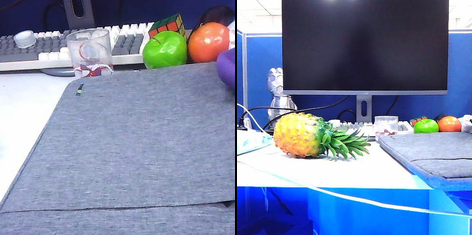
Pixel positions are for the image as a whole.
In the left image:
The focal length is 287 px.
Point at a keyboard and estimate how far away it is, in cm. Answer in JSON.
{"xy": [47, 49], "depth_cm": 65.8}
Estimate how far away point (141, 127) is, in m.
0.381
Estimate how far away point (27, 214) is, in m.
0.280
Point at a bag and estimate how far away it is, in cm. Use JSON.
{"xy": [154, 162], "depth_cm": 32.0}
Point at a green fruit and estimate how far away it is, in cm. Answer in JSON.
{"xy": [165, 49], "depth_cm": 51.0}
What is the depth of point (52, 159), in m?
0.348
